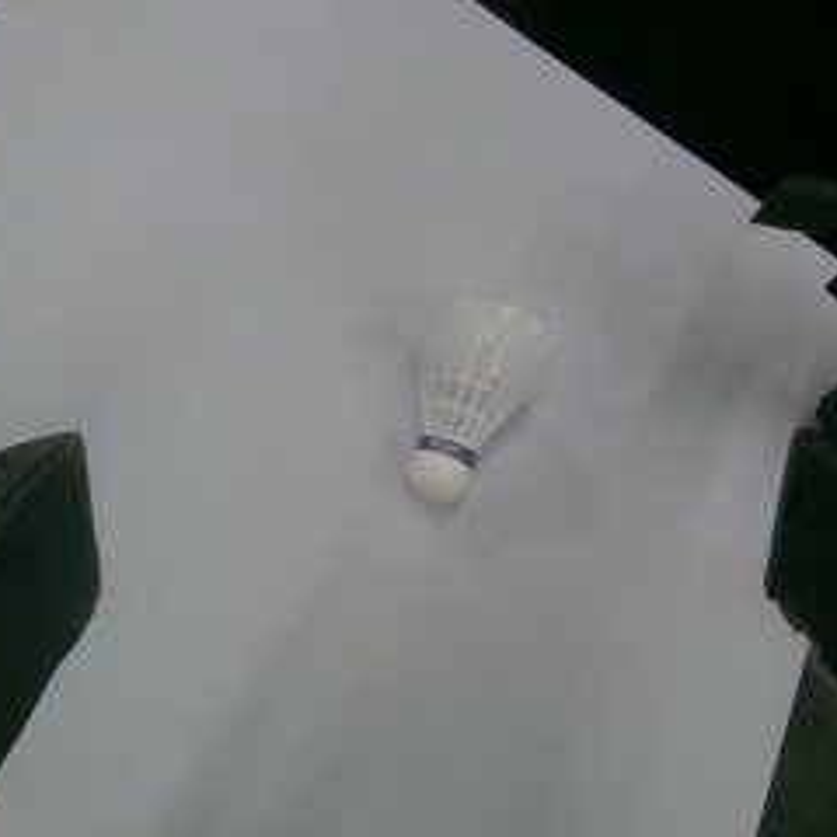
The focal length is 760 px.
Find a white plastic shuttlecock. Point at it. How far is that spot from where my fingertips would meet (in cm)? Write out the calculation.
Where the fingertips would meet: at (425, 462), depth ≈ 11.2 cm
White plastic shuttlecock: at (486, 347), depth ≈ 30.0 cm
Ahead = object depth - fingertip depth = 30.0 - 11.2 = 18.8 cm
Right of the fingertips ≈ 4.2 cm
Down from the fingertips ≈ -3.4 cm
Total distance = √(ahead² + right² + down²) = √(18.8² + 4.2² + (-3.4)²) = 19.6 cm
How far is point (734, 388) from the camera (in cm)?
40.0
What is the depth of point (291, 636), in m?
0.268
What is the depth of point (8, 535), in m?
0.075
